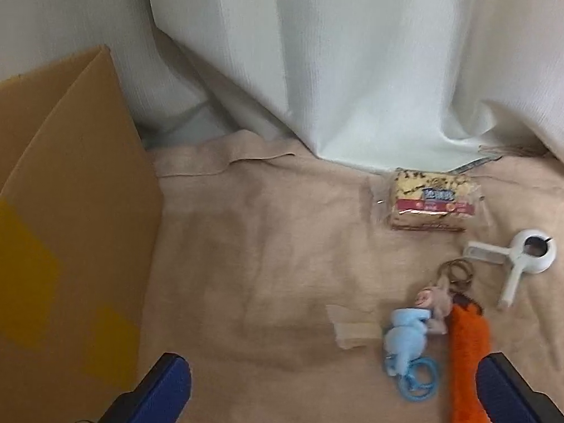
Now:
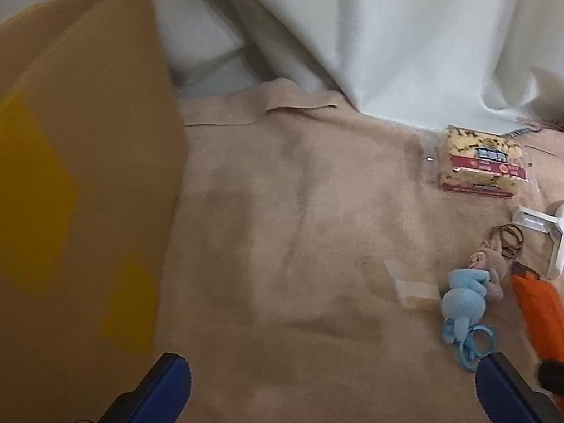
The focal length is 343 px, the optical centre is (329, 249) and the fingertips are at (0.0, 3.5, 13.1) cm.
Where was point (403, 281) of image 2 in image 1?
[342, 324]
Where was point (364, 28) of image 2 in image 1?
[313, 81]
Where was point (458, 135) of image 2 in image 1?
[405, 177]
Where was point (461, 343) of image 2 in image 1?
[402, 376]
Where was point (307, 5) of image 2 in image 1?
[257, 66]
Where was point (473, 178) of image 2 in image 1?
[420, 218]
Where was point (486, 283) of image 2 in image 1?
[428, 321]
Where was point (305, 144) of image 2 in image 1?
[264, 193]
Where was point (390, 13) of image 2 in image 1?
[337, 63]
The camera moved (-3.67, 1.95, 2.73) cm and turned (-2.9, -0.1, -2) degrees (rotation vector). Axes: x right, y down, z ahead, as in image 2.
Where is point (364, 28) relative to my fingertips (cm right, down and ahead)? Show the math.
Match in image 1: (313, 81)
Lens distortion: too large to triangulate
Depth by eye ≈ 24.8 cm
Right of the camera ≈ 3.0 cm
Down from the camera ≈ -18.9 cm
Offset = (right, down, depth) - fingertips = (3.0, -18.9, 24.8) - (0.0, 3.5, 13.1) = (3.0, -22.4, 11.7) cm
Is that point where the fingertips would close? no
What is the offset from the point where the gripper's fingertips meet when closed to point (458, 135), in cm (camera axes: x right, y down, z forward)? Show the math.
Match in image 1: (405, 177)
Lens distortion: too large to triangulate
Depth by eye ≈ 25.9 cm
Right of the camera ≈ 10.7 cm
Down from the camera ≈ -9.4 cm
Offset = (right, down, depth) - fingertips = (10.7, -9.4, 25.9) - (0.0, 3.5, 13.1) = (10.7, -12.9, 12.8) cm
Is that point where the fingertips would close? no
